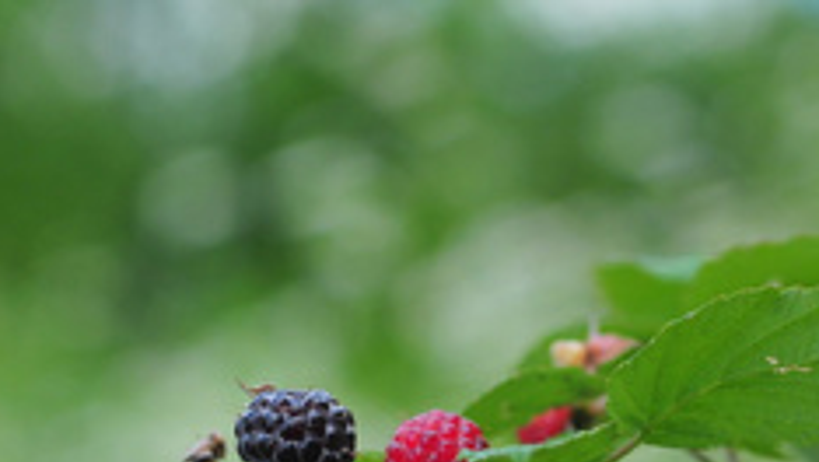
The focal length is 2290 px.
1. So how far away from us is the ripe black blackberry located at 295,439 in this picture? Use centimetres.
23.4
